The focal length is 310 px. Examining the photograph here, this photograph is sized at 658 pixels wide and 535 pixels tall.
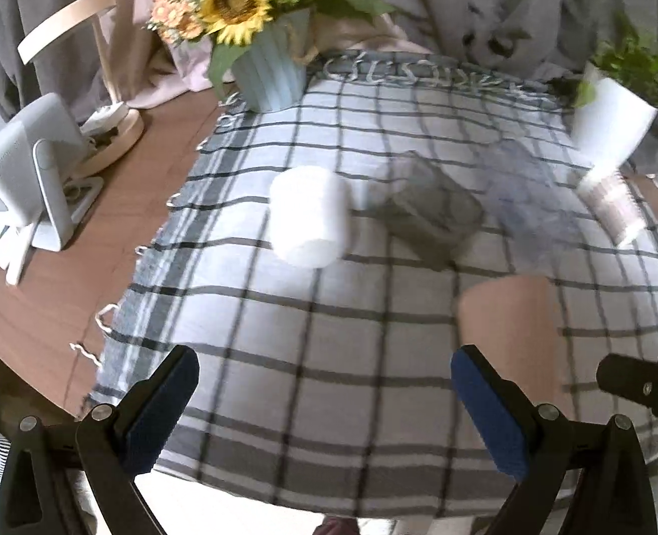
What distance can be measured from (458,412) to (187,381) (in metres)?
0.187

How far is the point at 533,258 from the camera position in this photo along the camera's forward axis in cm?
25.8

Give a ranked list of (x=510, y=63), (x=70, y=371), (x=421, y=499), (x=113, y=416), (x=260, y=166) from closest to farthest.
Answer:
(x=113, y=416), (x=421, y=499), (x=70, y=371), (x=260, y=166), (x=510, y=63)

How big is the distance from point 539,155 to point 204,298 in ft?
1.530

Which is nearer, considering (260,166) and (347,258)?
(347,258)

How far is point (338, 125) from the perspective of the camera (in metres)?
0.391

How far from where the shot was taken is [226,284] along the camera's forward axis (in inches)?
10.35

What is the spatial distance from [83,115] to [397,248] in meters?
0.786

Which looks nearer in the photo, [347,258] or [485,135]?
[347,258]

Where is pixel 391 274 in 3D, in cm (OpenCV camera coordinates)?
(5.3, 0.6, 26.0)

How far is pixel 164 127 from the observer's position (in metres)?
0.448

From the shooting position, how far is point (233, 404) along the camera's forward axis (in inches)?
8.12

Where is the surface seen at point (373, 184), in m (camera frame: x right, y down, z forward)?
(0.047, -0.089, 0.319)

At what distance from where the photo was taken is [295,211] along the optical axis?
0.227 m

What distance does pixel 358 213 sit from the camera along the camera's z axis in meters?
0.299

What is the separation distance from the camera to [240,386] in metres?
0.214

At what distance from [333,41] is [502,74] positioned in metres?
0.316

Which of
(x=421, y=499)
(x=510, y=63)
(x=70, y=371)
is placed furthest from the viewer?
(x=510, y=63)

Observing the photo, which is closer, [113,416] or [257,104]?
[113,416]

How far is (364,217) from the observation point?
296 mm

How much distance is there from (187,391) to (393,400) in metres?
0.155

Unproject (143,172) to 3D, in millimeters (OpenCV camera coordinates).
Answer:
(-272, -138, 379)

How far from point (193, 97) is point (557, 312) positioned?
67.8 centimetres
